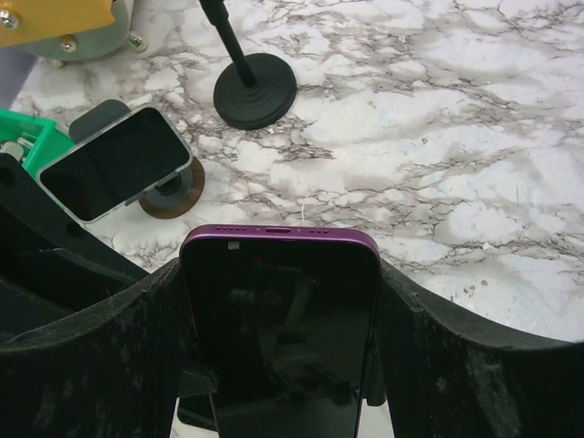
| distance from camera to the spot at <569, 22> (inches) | 16.2 |
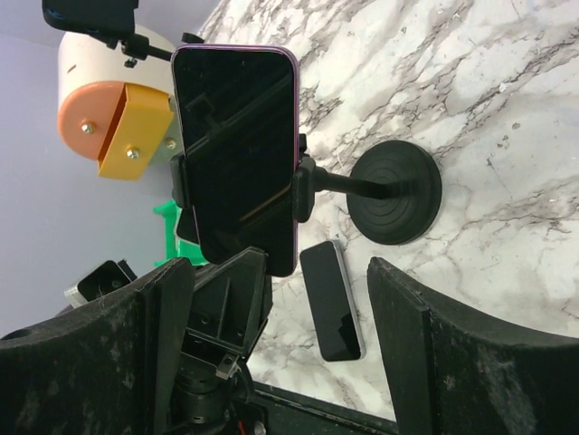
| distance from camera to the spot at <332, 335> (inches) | 17.3 |
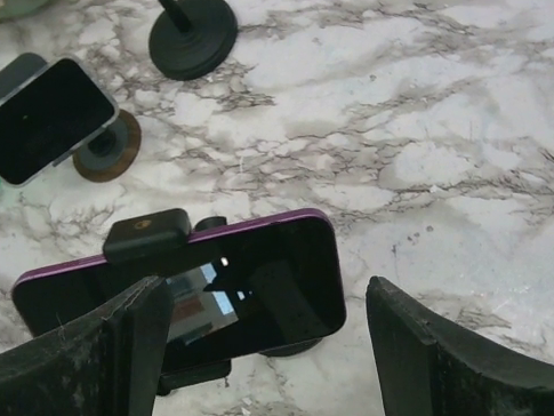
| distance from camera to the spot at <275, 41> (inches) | 20.0 |
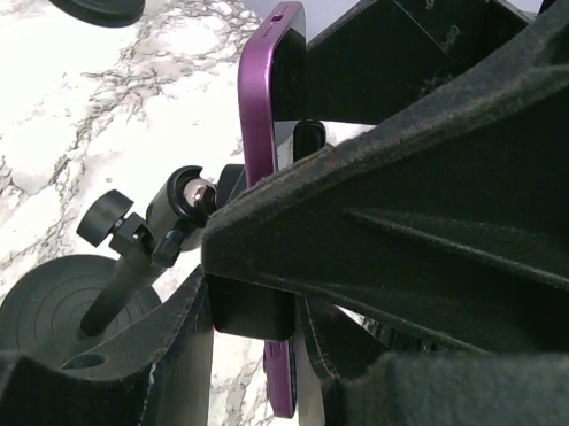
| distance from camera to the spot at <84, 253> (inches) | 13.3 |
